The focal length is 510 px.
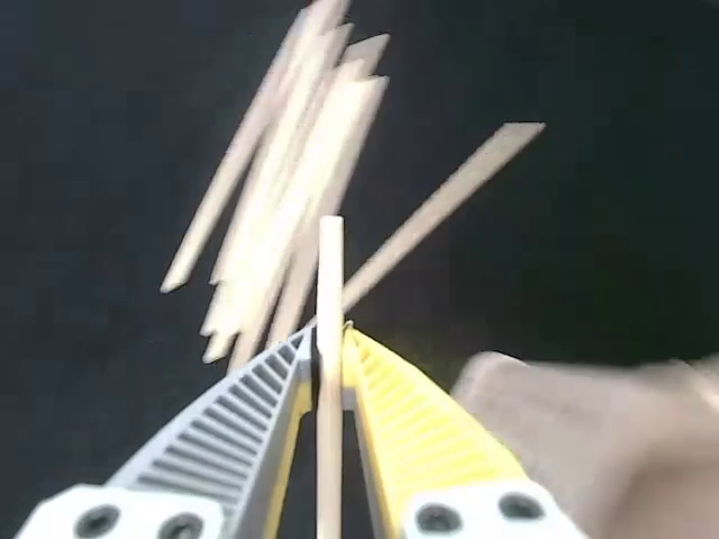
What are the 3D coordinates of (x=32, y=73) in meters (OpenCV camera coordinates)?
(-0.195, -0.117, 0.316)

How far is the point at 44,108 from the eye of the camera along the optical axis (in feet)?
1.03

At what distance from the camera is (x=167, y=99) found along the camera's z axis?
1.052 feet

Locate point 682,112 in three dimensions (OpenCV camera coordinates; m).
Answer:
(0.228, -0.102, 0.347)

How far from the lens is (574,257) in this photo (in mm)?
331

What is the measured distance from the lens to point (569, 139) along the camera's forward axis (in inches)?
13.33

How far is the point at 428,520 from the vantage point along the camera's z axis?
7.4cm

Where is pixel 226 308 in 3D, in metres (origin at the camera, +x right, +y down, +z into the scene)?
(-0.073, 0.027, 0.309)

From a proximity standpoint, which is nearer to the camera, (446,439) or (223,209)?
(446,439)

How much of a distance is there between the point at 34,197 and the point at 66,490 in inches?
6.80

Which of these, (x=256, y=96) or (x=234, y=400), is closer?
(x=234, y=400)

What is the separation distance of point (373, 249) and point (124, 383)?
16.8 centimetres

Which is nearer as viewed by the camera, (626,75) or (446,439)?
(446,439)

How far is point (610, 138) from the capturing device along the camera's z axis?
0.34 meters

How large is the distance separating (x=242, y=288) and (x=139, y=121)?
0.12 metres

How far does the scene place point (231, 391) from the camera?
106mm

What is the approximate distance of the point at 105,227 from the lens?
1.017 feet

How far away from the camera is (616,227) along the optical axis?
1.099ft

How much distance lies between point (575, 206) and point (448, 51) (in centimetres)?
13.1

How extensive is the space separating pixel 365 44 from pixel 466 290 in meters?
0.17

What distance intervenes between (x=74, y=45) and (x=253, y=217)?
15.5 centimetres
